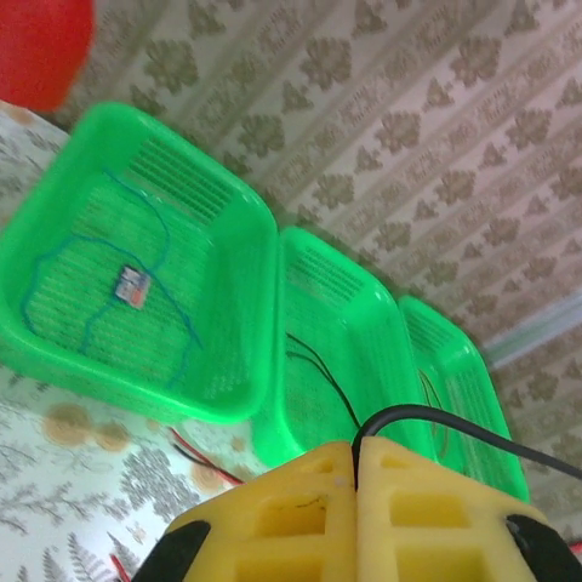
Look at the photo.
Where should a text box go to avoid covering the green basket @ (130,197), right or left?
right
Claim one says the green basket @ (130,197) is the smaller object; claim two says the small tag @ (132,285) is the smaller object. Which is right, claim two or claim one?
claim two
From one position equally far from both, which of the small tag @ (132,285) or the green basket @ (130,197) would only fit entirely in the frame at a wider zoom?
the green basket
